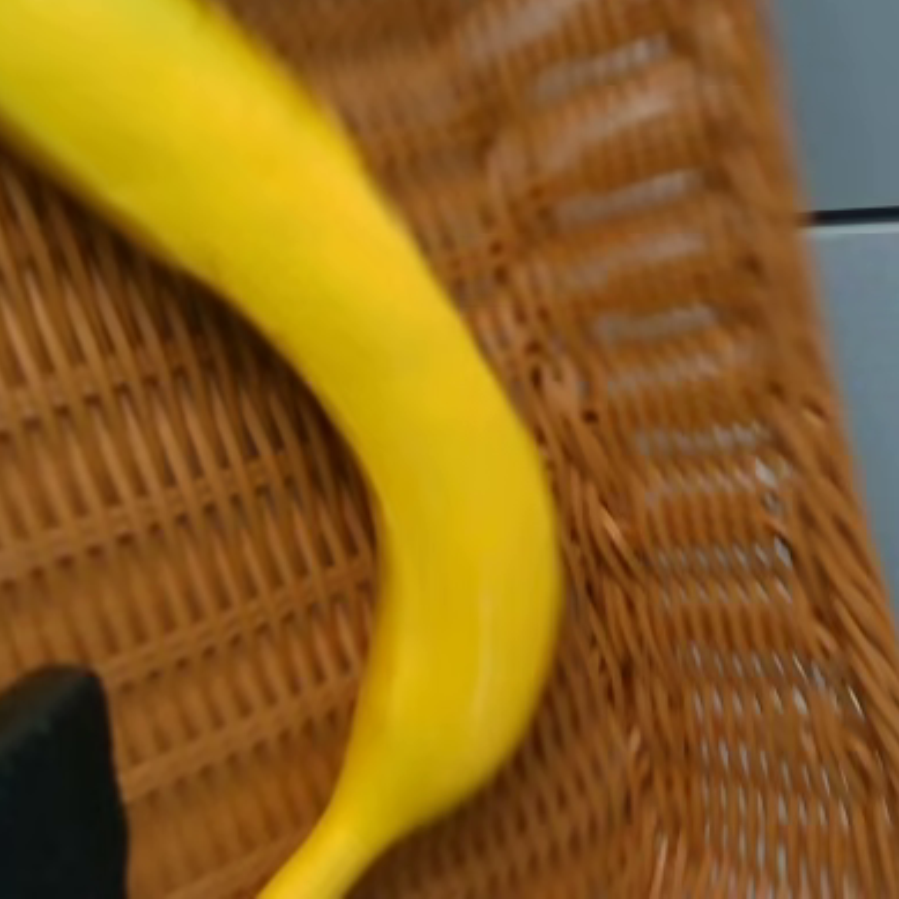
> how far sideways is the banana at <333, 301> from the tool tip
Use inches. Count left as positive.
+1.8
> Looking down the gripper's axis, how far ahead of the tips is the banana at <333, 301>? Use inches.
5.1
